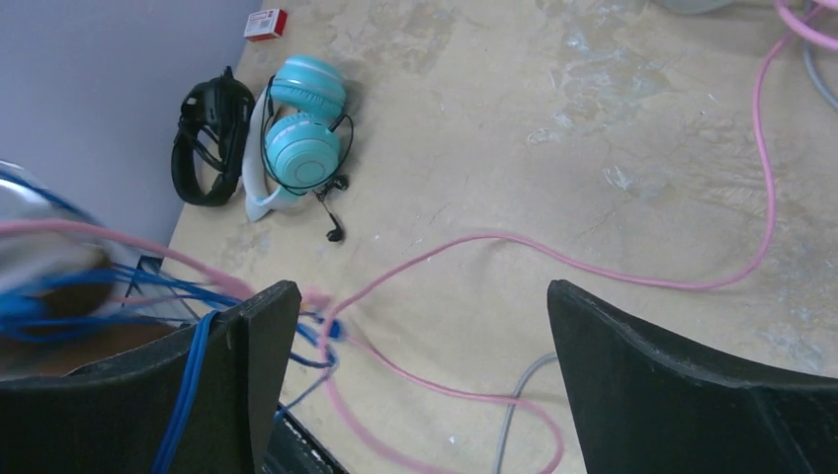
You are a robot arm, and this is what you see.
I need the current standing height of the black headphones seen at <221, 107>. I'd say 75 millimeters.
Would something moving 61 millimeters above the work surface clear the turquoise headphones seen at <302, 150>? Nope
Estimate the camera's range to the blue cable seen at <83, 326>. Somewhere near 166 millimeters.
